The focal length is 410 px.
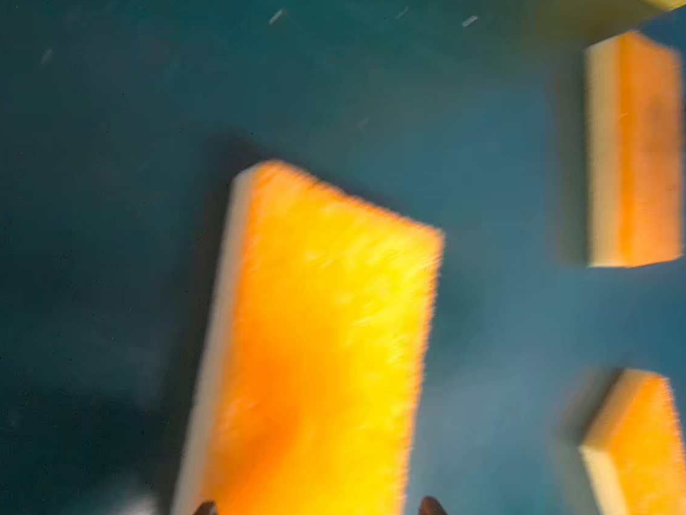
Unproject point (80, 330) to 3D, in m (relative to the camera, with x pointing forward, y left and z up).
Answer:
(0.096, 0.065, -0.017)

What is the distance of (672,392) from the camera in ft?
1.04

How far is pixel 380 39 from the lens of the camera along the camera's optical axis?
0.15 meters

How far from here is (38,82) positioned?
0.303ft

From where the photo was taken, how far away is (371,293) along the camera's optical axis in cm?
12.2

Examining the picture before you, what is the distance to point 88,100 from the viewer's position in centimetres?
9.8

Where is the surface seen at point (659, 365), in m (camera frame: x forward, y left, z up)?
(0.303, -0.224, -0.073)

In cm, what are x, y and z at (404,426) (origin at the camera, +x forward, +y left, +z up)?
(12.8, -1.9, -5.0)

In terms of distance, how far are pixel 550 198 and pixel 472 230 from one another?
0.06 m

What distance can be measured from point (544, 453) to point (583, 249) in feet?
0.35

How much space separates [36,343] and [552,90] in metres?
0.24

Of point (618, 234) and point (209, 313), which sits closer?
point (209, 313)

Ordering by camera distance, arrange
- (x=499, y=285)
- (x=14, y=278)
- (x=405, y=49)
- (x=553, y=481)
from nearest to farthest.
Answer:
1. (x=14, y=278)
2. (x=405, y=49)
3. (x=499, y=285)
4. (x=553, y=481)

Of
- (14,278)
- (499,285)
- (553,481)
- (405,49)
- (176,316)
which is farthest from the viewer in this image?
(553,481)

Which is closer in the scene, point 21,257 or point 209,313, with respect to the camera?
point 21,257

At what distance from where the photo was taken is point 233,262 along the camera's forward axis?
0.11 m

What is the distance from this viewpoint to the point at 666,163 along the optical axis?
9.81 inches

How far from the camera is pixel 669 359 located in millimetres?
312

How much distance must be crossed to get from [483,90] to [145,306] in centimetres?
16.1

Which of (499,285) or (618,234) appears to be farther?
(618,234)

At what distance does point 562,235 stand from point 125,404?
217mm

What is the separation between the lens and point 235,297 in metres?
0.10

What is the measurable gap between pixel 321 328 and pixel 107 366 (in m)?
0.06
